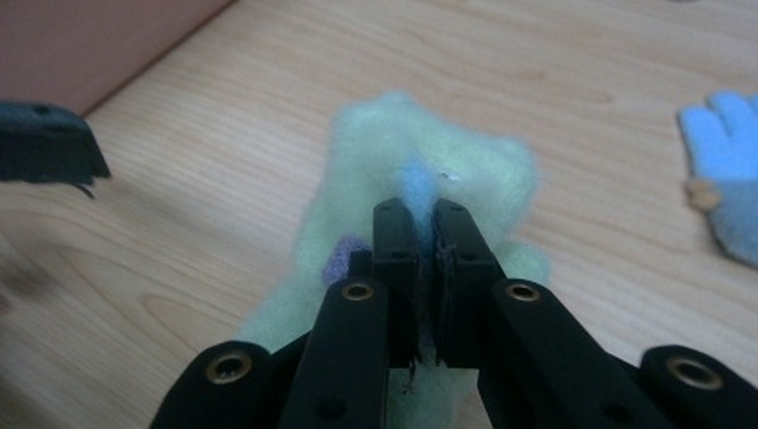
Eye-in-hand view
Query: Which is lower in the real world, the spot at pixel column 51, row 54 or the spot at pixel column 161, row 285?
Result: It's the spot at pixel column 161, row 285.
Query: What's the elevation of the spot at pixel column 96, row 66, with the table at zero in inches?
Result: Its height is 0.8 inches.
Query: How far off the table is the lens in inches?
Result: It's 6.2 inches up.
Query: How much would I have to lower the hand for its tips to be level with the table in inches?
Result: The tips are 2.4 inches up.
